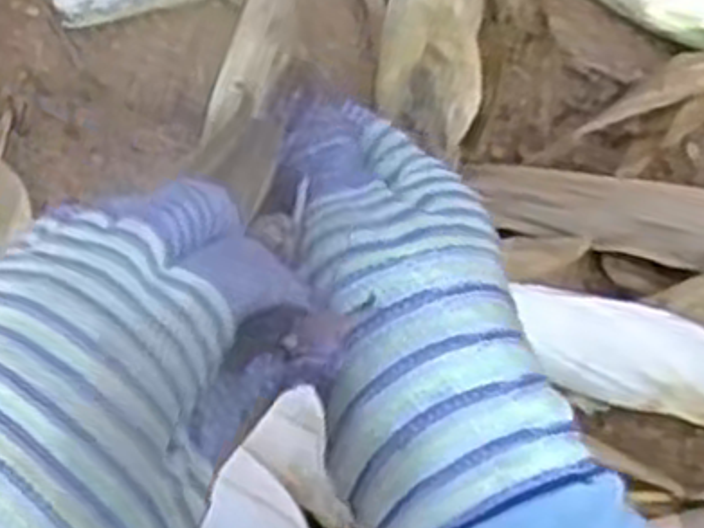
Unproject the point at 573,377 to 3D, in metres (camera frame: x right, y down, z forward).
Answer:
(0.114, 0.059, 0.733)

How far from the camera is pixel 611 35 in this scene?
824mm

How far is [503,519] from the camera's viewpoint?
0.32 metres

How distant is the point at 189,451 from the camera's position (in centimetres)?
29.6

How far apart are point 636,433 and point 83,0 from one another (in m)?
0.41

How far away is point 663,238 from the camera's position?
806 mm

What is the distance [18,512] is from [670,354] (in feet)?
1.74

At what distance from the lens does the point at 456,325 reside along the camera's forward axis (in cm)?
34.5

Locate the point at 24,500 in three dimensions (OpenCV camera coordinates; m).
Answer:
(-0.068, 0.050, 0.272)

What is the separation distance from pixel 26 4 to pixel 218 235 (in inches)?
19.53

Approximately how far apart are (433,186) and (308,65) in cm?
42.1

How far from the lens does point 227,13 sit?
2.557 feet

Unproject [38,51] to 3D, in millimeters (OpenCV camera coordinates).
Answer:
(-184, -125, 754)

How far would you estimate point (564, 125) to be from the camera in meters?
0.81

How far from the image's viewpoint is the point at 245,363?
30.5 cm

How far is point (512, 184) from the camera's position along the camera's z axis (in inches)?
32.04
